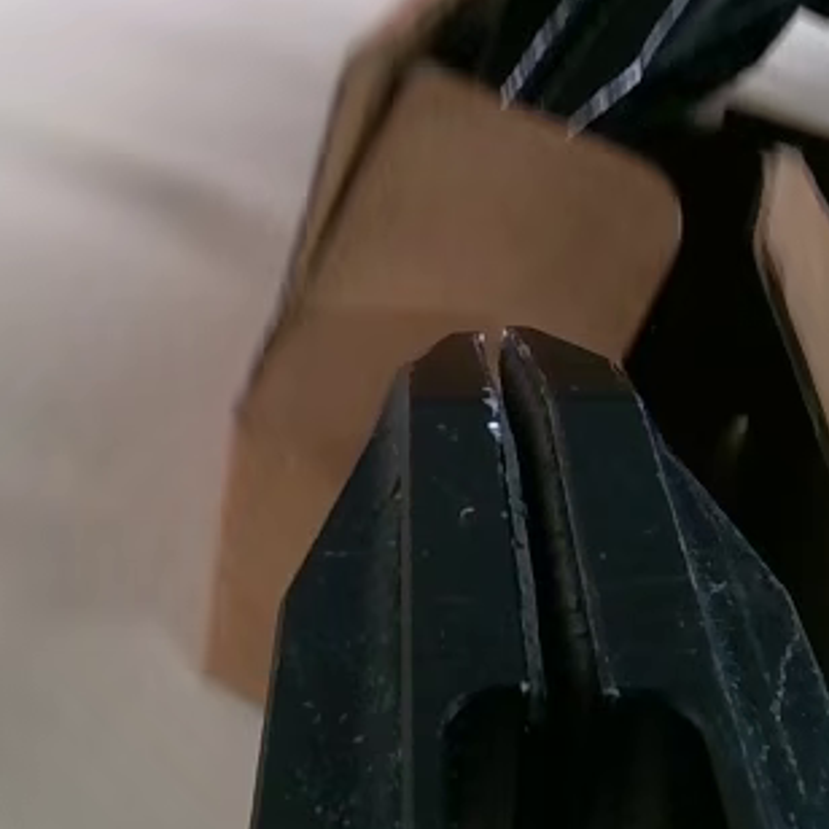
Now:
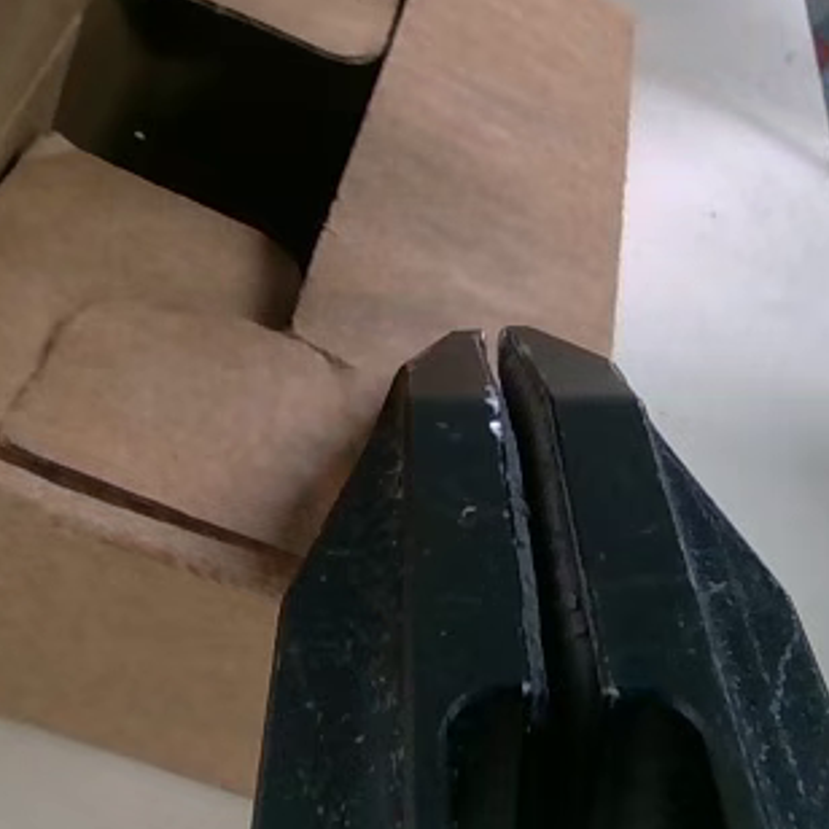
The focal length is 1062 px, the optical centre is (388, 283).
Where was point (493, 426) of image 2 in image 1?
on the gripper
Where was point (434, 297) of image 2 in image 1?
hidden
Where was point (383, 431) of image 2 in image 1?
on the gripper
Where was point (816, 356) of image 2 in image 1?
out of view
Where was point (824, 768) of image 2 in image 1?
on the gripper
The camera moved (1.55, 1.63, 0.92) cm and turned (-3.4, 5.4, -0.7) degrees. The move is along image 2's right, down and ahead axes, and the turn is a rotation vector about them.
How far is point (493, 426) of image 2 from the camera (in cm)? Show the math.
Match in image 1: it moves with the camera, so can't triangulate
Depth by eye ≈ 7.3 cm
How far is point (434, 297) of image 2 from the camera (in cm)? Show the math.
Match in image 1: hidden, so can't triangulate
Depth by eye ≈ 11.1 cm
